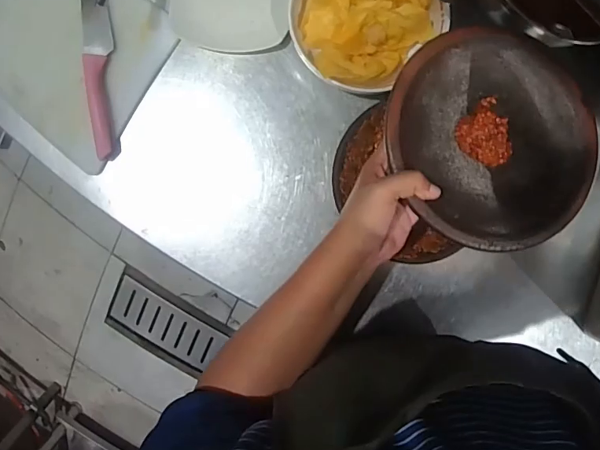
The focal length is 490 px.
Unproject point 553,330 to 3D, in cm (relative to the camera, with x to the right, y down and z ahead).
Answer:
(31.4, 14.7, 55.3)

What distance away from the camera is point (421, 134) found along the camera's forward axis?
1.302 ft

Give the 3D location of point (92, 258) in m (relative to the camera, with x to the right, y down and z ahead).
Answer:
(-0.726, 0.136, 1.551)

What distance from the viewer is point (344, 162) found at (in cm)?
51.3

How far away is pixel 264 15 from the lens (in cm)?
50.5

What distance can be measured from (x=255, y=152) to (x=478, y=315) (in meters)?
0.325

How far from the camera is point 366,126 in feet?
1.630

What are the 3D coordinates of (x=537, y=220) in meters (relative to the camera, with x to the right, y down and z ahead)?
(0.205, -0.001, 0.385)

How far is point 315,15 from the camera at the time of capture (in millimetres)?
471

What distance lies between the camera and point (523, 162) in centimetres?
40.1

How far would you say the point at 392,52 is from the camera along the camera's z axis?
487 millimetres

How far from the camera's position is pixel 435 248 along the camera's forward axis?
20.15 inches

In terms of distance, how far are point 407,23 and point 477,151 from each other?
15.7 centimetres

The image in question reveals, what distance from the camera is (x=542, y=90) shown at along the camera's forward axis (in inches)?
15.65
